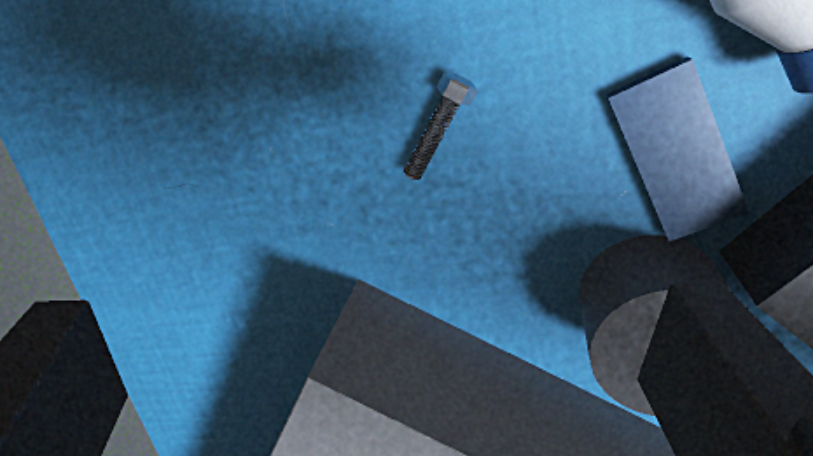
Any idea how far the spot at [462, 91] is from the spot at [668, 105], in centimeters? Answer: 7.1 cm.
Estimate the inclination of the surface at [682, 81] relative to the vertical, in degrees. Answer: 90 degrees.
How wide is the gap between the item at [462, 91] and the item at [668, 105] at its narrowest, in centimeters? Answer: 4.6 cm.
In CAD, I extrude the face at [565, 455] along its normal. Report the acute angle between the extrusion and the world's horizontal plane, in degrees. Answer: 0 degrees.
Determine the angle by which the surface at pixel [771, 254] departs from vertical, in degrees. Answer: 0 degrees.
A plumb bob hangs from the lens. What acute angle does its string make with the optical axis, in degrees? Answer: 27 degrees.
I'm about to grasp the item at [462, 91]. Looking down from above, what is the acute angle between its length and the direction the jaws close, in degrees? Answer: 64 degrees.
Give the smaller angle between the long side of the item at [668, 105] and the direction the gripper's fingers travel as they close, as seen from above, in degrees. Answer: 61 degrees.
